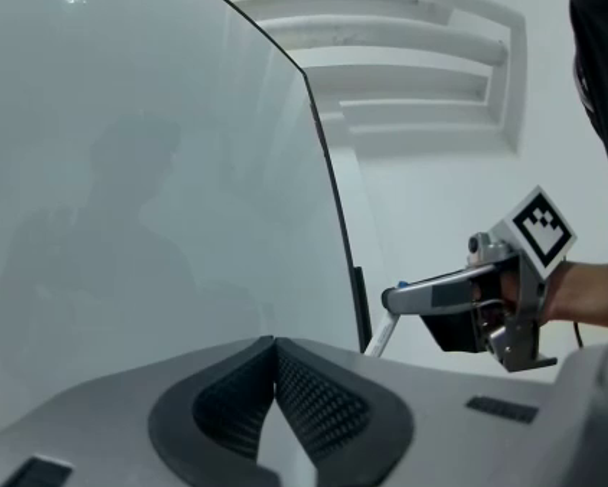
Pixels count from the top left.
please estimate depth for the spot at (192, 216)
(in centimeters) Digits only. -> 16.0
please estimate depth for the spot at (169, 75)
(in centimeters) Digits only. -> 16.0
please estimate depth for the spot at (322, 118)
(in centimeters) Digits only. -> 83.6
please estimate depth for the spot at (224, 326)
(in centimeters) Digits only. -> 16.2
please estimate depth for the spot at (314, 334)
(in centimeters) Digits only. -> 26.2
please estimate depth for the spot at (117, 108)
(in centimeters) Digits only. -> 11.4
Determine the distance from the spot at (226, 232) to the spot at (192, 216). (in centimeters) Digits only. -> 3.6
Measure how far the spot at (224, 326) and the spot at (117, 108) are from each other. (in centimeters) Digits only. -> 19.7
